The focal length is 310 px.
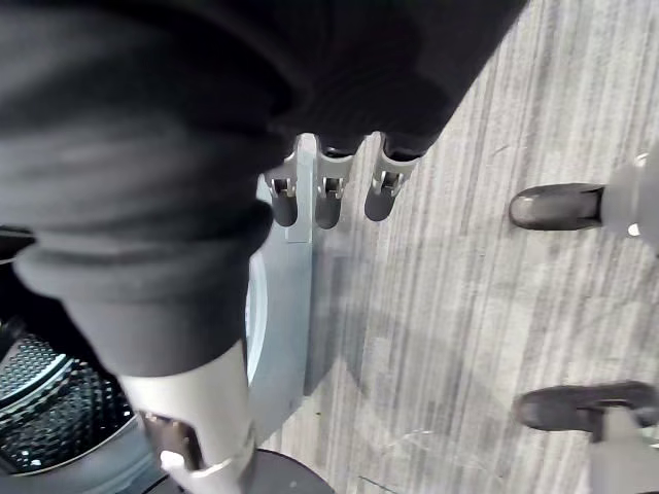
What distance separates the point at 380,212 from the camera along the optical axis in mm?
170

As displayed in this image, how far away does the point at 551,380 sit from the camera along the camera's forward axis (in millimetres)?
526

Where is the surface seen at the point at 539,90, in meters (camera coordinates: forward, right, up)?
(0.487, 0.343, 0.271)

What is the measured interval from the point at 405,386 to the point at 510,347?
209mm

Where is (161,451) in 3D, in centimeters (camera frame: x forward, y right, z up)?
(7.9, -4.0, -4.8)

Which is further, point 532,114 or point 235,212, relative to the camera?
point 532,114

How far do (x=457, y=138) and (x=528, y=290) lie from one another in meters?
0.29

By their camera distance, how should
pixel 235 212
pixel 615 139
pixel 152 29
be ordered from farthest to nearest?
pixel 615 139, pixel 235 212, pixel 152 29

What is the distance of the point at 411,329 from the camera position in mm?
613

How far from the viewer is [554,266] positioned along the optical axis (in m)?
0.51

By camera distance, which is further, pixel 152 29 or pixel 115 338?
pixel 115 338

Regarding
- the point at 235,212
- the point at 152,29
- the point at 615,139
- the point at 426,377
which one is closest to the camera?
the point at 152,29

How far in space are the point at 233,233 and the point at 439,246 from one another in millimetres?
561

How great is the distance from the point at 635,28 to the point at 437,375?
2.068 feet

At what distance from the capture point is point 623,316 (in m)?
0.48

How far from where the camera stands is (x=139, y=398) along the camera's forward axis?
0.07 m

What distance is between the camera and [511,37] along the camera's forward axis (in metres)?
0.49

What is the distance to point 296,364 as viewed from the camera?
670 millimetres

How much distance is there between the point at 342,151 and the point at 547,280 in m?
0.54

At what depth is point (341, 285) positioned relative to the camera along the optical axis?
0.67 m

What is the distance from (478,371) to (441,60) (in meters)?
0.62

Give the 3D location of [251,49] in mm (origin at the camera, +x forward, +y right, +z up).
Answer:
(48, -11, 32)

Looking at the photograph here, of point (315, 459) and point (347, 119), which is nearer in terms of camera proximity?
point (347, 119)
